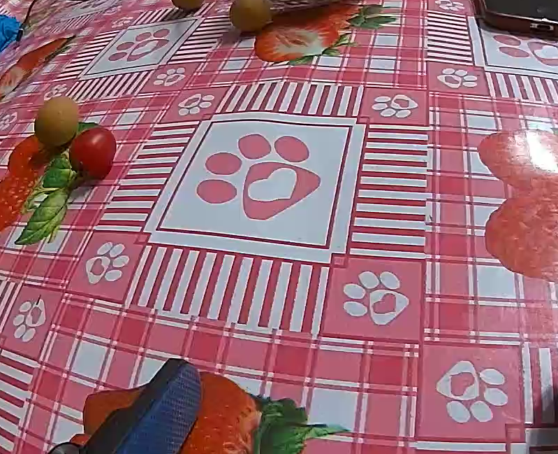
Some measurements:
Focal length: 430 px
The image puts pixel <429, 45> at a depth of 0.21 m.
The distance between the camera and pixel <129, 43> comes out to 0.28 m.
From the camera's viewpoint, the farther of pixel <513, 87> and pixel <292, 41> is pixel <292, 41>.
The z-distance from the camera to pixel <297, 117> is 0.19 m.
The actual distance between pixel <429, 45> and pixel <206, 337> is close to 0.19 m.
In camera coordinates, pixel <373, 365> has a depth of 0.11 m.
From the lens, pixel <206, 337> is about 0.13 m away.
Pixel <513, 87> and pixel <129, 43> are 0.25 m apart.
